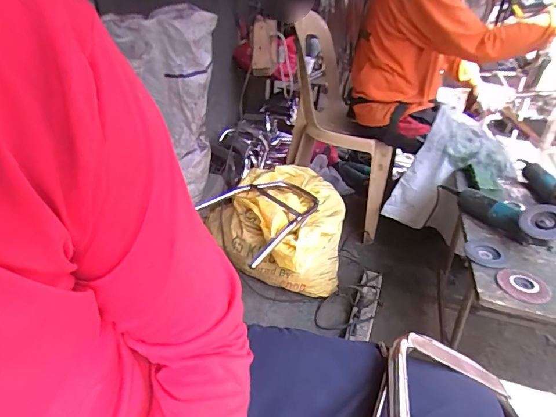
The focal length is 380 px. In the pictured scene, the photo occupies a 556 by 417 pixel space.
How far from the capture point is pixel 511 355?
108.7 cm

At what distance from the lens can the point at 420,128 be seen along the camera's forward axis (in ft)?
4.00

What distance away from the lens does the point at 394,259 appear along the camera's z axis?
1.45 m

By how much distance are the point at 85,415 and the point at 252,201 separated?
37.84 inches

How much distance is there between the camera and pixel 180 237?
24.2cm

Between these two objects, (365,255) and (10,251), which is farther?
(365,255)

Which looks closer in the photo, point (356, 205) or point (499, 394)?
point (499, 394)

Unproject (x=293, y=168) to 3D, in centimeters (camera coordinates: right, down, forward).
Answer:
(5.7, -14.6, 137.0)

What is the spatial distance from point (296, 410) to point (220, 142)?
1.46 meters

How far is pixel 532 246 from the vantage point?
868 mm

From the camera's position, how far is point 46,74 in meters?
0.14

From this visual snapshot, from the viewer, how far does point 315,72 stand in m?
2.05

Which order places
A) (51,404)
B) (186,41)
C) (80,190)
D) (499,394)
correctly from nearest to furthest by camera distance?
1. (80,190)
2. (51,404)
3. (499,394)
4. (186,41)

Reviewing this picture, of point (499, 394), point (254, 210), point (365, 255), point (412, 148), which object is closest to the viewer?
point (499, 394)

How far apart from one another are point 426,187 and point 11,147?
1339 mm

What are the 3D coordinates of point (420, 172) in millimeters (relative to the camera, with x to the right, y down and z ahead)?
(486, -124, 1292)

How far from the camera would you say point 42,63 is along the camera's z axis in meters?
0.14

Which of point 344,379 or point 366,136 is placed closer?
point 344,379

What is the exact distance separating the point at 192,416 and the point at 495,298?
0.66 metres

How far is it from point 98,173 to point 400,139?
4.061 feet

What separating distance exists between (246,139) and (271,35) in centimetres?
66.9

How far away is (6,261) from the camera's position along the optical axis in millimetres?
146

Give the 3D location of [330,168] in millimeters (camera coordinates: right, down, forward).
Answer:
(260, -199, 1870)
